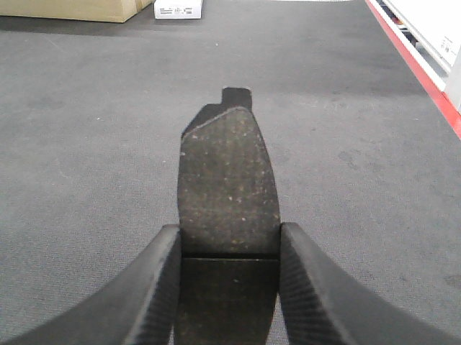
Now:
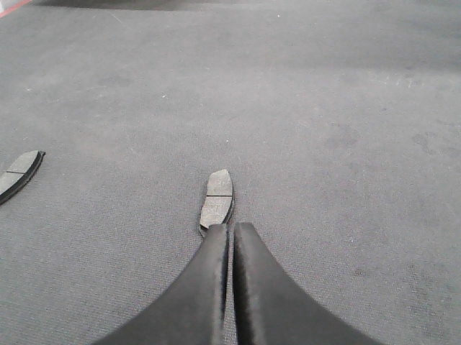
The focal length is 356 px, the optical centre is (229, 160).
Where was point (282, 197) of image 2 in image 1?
hidden
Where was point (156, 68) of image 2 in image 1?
[92, 91]
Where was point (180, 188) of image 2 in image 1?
[112, 210]
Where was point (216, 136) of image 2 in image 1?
[152, 157]
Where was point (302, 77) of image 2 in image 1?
hidden
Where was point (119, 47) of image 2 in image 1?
[53, 70]
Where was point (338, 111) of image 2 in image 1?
[272, 131]
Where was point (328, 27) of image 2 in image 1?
[262, 56]
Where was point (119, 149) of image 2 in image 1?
[47, 172]
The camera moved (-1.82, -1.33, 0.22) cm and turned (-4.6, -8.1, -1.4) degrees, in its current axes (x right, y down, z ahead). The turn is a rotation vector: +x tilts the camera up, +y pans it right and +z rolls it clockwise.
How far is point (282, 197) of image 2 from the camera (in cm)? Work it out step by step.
Match in image 1: hidden, so can't triangulate
Depth ≈ 44.4 cm
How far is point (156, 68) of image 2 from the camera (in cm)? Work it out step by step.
Match in image 1: (92, 91)
Lens distortion: small
With the camera's turn undone = (92, 91) rotated by (4.6, 8.1, 1.4) degrees = (147, 62)
Shift in x = 147 - 156 = -9 px, too small to triangulate
Depth ≈ 72.5 cm
